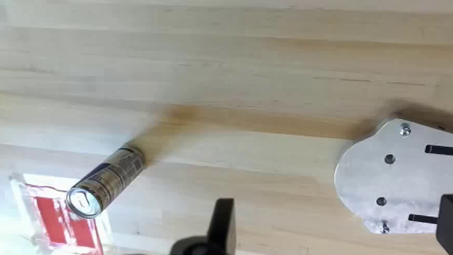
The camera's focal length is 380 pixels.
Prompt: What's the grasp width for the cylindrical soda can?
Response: ~2.0 in

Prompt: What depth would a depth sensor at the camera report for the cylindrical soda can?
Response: ~20.6 in

